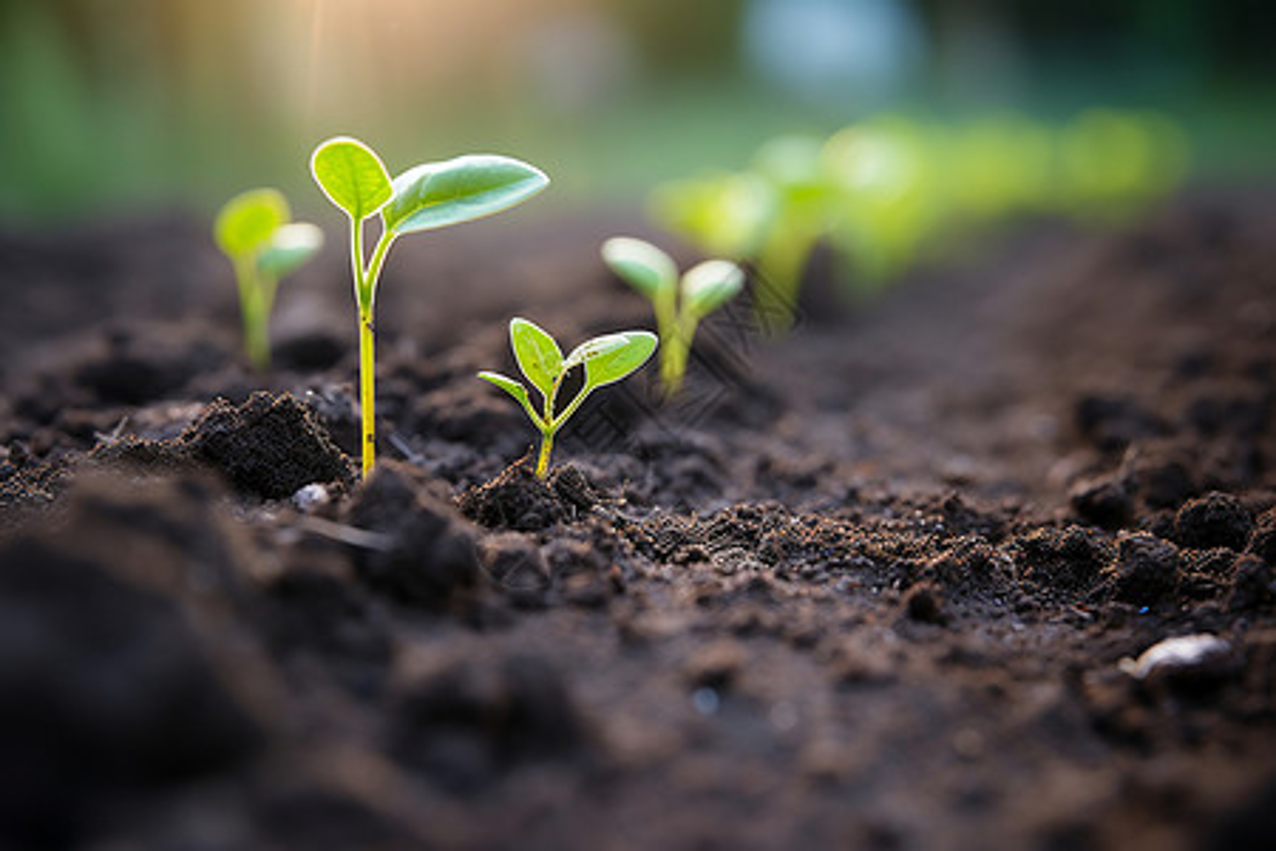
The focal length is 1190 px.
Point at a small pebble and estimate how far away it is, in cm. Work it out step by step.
Position in the image: (1178, 656)
Endpoints: (1121, 668), (1229, 645)
Apparent size = √((1229 - 1121)² + (668 - 645)²) = 110 px
Actual size ≈ 1.6 cm
Distance from the camera = focal length · actual size / apparent size = 1190 · 1.6 / 110 = 17.3 cm
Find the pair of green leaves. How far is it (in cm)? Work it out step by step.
Position in the image: (421, 185)
Endpoints: (316, 180), (543, 188)
Apparent size = √((543 - 316)² + (188 - 180)²) = 227 px
Actual size ≈ 3.5 cm
Distance from the camera = focal length · actual size / apparent size = 1190 · 3.5 / 227 = 18.3 cm
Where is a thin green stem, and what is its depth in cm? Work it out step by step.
Position in the image: (367, 390)
Endpoints: (367, 307), (367, 475)
Apparent size = 475 - 307 = 168 px
Actual size ≈ 2.7 cm
Distance from the camera = focal length · actual size / apparent size = 1190 · 2.7 / 168 = 19.1 cm
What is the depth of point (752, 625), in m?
0.17
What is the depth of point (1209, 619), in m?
0.18
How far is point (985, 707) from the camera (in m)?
0.16
